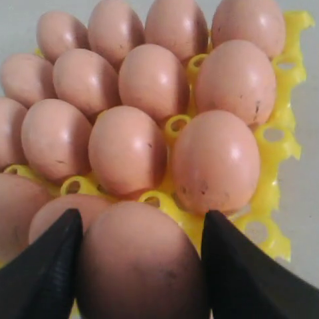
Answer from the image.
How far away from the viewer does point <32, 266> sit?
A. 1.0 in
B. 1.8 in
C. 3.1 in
C.
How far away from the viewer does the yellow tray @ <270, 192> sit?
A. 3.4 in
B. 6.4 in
B.
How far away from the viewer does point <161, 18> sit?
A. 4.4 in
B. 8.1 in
B.
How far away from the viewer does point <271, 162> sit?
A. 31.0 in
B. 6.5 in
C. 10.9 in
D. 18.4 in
B.
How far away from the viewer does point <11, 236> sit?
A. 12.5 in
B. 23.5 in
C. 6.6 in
C.
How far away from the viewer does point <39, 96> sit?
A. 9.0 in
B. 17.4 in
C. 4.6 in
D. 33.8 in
A.
